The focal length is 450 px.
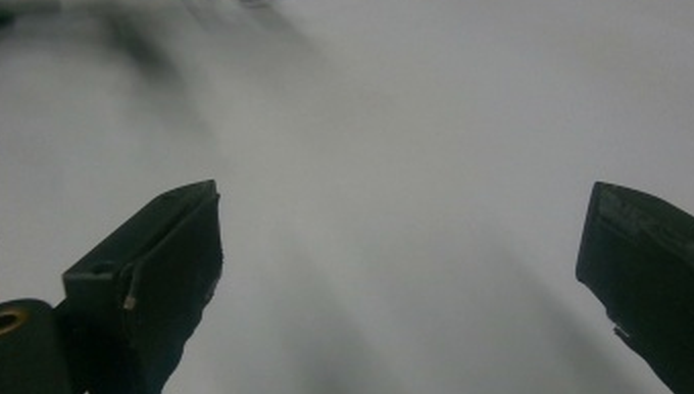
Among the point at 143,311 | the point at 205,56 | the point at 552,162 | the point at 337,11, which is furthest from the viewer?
the point at 337,11

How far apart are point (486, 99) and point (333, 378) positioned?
180 millimetres

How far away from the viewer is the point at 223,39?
0.32 meters

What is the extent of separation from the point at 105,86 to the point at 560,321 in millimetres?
291

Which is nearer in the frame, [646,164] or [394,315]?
[394,315]

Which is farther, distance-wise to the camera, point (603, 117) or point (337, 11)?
point (337, 11)

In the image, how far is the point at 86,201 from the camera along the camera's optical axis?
22.0cm

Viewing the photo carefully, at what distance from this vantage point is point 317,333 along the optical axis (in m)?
0.17

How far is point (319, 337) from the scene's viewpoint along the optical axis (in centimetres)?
16.7

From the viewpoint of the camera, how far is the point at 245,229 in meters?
0.20

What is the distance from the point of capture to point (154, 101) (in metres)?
0.27

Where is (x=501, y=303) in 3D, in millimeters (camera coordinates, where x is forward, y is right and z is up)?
(172, 60, -41)

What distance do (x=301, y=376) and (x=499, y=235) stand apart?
101mm

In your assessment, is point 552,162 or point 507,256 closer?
point 507,256

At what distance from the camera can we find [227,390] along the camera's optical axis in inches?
6.14

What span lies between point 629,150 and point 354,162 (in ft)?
0.47

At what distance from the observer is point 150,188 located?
0.732 feet

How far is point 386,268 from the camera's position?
0.18 metres

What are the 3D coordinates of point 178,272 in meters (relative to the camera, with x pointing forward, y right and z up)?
(0.076, -0.028, -0.013)

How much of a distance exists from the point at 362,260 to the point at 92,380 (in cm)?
12.9

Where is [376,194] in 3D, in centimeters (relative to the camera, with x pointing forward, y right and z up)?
(21.3, 1.4, 0.1)

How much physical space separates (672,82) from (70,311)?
12.58 inches

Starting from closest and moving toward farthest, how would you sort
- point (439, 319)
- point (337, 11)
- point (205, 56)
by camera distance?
point (439, 319)
point (205, 56)
point (337, 11)
